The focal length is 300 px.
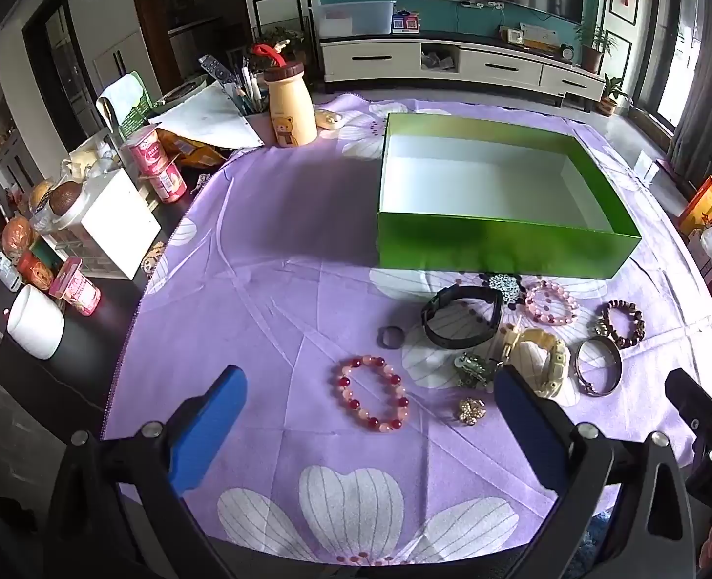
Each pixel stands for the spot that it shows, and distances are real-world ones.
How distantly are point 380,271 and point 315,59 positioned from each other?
6.326 feet

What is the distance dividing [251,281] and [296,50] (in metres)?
1.929

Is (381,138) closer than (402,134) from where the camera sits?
No

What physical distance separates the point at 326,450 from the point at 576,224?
0.388 metres

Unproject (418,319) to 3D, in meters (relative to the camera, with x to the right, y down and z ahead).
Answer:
(0.056, 0.027, 0.264)

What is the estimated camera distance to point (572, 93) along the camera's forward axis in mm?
1393

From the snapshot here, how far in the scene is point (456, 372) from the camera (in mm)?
233

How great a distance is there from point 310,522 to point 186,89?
717mm

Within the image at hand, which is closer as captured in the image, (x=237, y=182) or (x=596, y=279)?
(x=596, y=279)

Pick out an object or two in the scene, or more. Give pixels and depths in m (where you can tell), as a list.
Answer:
- empty green box (496,245): 0.247 m
- bear bottle (289,103): 0.394 m
- white mug (34,321)
- purple flowered cloth (291,294): 0.290 m
- dark ring (391,336)
- red-and-pink bead bracelet (372,393)

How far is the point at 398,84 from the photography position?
63.70 inches

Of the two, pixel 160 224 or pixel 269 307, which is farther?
pixel 160 224

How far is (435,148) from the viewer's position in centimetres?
38.0

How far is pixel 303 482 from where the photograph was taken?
0.193 m

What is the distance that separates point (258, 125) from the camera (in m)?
0.429

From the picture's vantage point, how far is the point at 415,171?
1.254 ft

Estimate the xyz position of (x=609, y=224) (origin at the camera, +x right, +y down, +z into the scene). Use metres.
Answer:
(0.300, -0.076, 0.255)

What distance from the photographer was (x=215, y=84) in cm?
41.9
